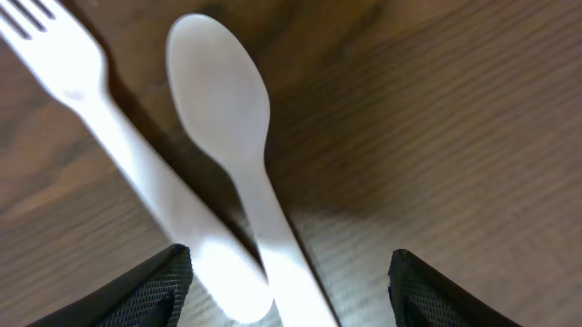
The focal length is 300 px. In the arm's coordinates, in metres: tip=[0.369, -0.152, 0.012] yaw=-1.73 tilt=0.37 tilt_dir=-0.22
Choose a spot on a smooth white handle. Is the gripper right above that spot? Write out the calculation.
Smooth white handle: at (227, 271)
Where the gripper would land: (286, 245)
Gap right in the image ≈ -0.024 m
Gap up in the image ≈ -0.011 m
Image right, in the arm's axes = (cos(yaw), sin(yaw)) = (cos(-1.73), sin(-1.73)) = (-0.159, -0.987)
Image up, in the arm's axes = (-sin(yaw), cos(yaw)) = (0.987, -0.159)
Move = gap right × image right + gap up × image up = -0.024 × (-0.159, -0.987) + (-0.011) × (0.987, -0.159) = (-0.007, 0.025) m
Goal = tip + move = (0.369, -0.152) + (-0.007, 0.025) = (0.362, -0.127) m
Distance to move = √((-0.007)² + 0.025²) = 0.026 m
Lined up (within 0.02 m)? 0.026 ≥ 0.02, so no
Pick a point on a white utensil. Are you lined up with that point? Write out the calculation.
White utensil: at (219, 91)
Where the gripper would land: (286, 245)
Gap right in the image ≈ -0.026 m
Gap up in the image ≈ 0.061 m
Image right, in the arm's axes = (cos(yaw), sin(yaw)) = (cos(-1.73), sin(-1.73)) = (-0.159, -0.987)
Image up, in the arm's axes = (-sin(yaw), cos(yaw)) = (0.987, -0.159)
Move = gap right × image right + gap up × image up = -0.026 × (-0.159, -0.987) + 0.061 × (0.987, -0.159) = (0.064, 0.016) m
Goal = tip + move = (0.369, -0.152) + (0.064, 0.016) = (0.433, -0.136) m
Distance to move = √(0.064² + 0.016²) = 0.066 m
Lined up (within 0.02 m)? 0.066 ≥ 0.02, so no
